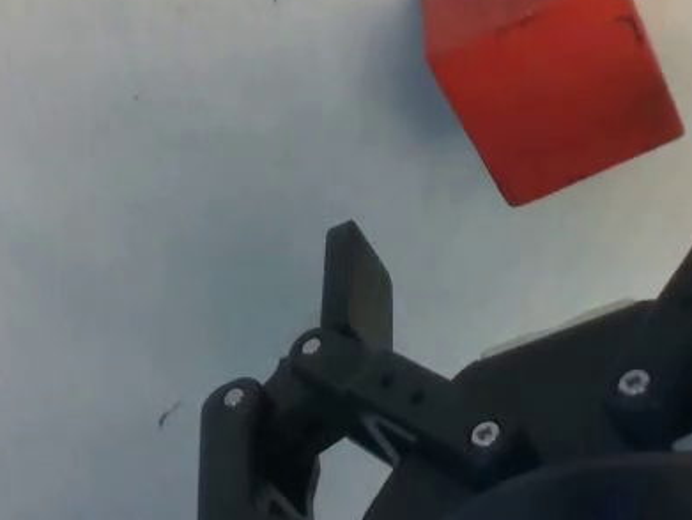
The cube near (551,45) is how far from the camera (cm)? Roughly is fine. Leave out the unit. 25
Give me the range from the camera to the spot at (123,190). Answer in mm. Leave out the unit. 341
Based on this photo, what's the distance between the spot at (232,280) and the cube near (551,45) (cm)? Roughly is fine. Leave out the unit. 15
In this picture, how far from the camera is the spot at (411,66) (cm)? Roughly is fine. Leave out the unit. 31
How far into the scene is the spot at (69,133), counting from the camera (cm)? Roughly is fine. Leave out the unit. 33
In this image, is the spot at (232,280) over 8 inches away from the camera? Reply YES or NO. YES.
